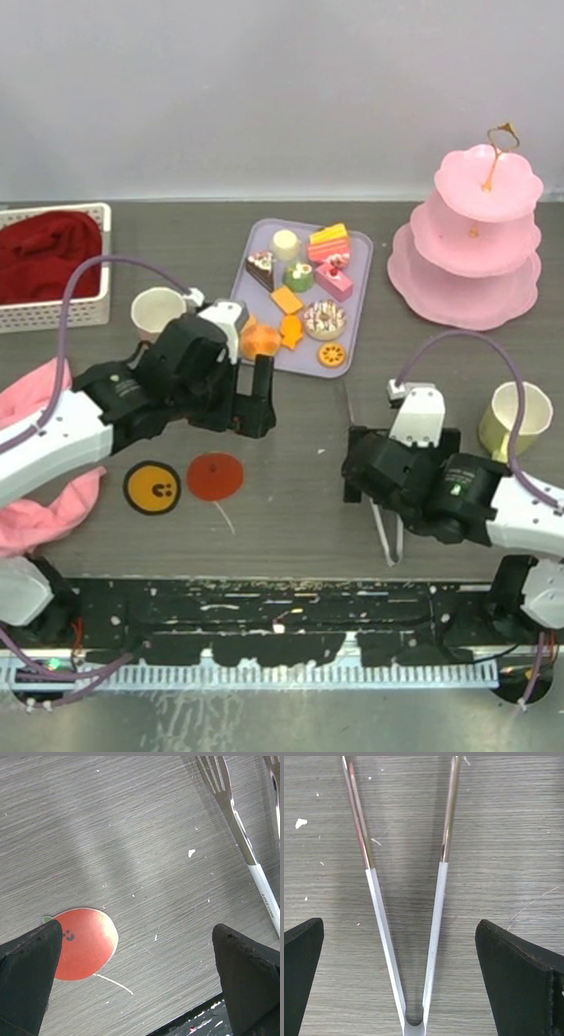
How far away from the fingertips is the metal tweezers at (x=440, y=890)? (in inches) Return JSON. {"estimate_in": 3.0}
